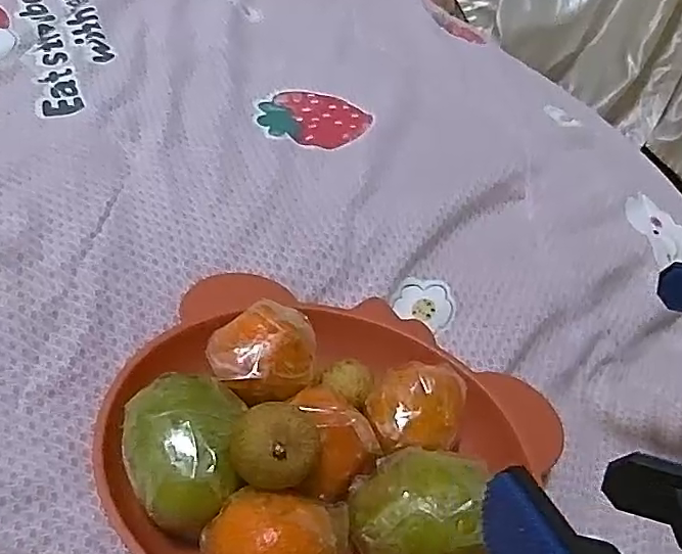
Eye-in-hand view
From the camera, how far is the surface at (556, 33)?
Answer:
approximately 130.9 cm
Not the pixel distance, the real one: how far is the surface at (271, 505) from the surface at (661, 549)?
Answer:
approximately 18.4 cm
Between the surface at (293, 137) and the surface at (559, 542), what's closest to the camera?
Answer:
the surface at (559, 542)
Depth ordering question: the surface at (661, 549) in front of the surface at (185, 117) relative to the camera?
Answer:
yes
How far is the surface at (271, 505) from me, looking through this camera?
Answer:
approximately 17.0 cm
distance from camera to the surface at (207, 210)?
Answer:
approximately 28.4 cm
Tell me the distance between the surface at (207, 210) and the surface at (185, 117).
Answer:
approximately 7.6 cm
